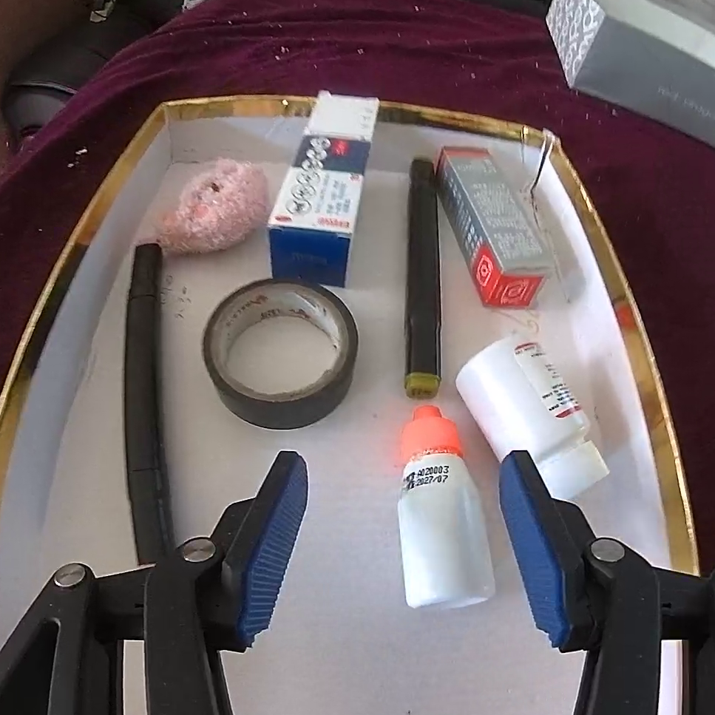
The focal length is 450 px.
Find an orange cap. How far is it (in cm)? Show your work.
Location: (432, 435)
Edge pixels: (401, 435), (457, 430)
Size in the image = sqrt((457 - 401)**2 + (435 - 430)**2) = 56 px
Physical size ~ 1.9 cm
Depth = focal length * physical size / size in the image = 450 * 1.9 / 56 = 15.3 cm
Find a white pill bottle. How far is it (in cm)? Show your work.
Location: (534, 411)
Edge pixels: (493, 450), (575, 398)
Size in the image = sqrt((575 - 493)**2 + (450 - 398)**2) = 97 px
Physical size ~ 3.3 cm
Depth = focal length * physical size / size in the image = 450 * 3.3 / 97 = 15.3 cm
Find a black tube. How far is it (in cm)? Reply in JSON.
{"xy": [148, 395], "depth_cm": 14.4}
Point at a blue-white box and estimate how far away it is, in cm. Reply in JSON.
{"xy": [322, 197], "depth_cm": 17.7}
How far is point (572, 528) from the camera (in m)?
0.082
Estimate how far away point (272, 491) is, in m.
0.095
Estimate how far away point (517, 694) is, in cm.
11.9
